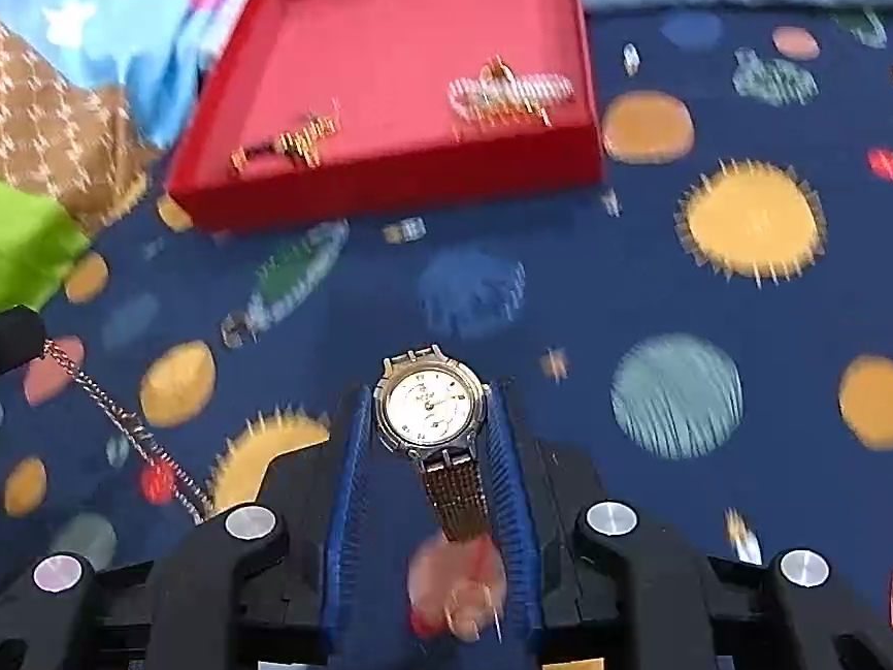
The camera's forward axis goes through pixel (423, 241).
Q: Give the position of the round white dial in the camera frame (x right, y down, z forward), in inches.
A: (0.0, 1.2, 4.7)
